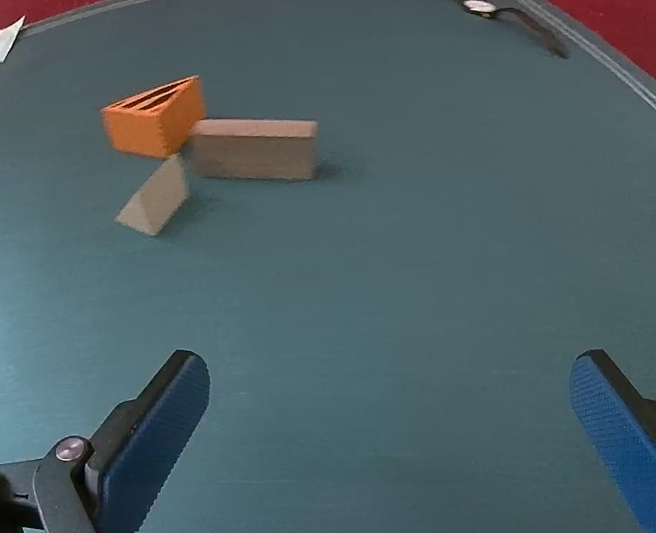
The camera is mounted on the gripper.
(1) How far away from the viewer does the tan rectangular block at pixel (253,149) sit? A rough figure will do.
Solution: 0.20 m
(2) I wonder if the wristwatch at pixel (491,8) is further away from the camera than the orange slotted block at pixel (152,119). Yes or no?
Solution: Yes
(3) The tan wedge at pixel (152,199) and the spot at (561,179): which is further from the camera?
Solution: The spot at (561,179)
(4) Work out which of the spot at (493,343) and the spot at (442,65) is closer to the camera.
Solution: The spot at (493,343)
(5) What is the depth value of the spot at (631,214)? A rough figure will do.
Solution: 0.20 m
